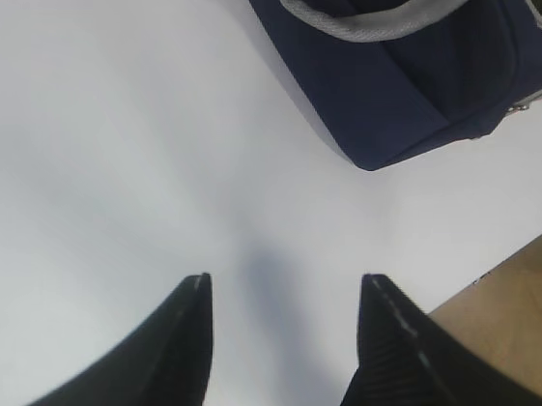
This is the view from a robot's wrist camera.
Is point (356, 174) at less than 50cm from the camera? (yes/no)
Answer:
Yes.
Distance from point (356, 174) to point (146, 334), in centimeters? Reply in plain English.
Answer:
The 3D distance between point (146, 334) and point (356, 174) comes to 21.6cm.
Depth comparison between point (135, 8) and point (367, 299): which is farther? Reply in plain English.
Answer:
When point (135, 8) and point (367, 299) are compared by camera distance, the farther is point (135, 8).
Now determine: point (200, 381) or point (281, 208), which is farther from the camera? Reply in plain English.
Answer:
When point (200, 381) and point (281, 208) are compared by camera distance, the farther is point (281, 208).
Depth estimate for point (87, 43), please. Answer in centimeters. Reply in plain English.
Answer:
The picture puts point (87, 43) at a depth of 24.3cm.
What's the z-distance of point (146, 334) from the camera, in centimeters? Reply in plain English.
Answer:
In this image, the depth of point (146, 334) is roughly 8.8cm.
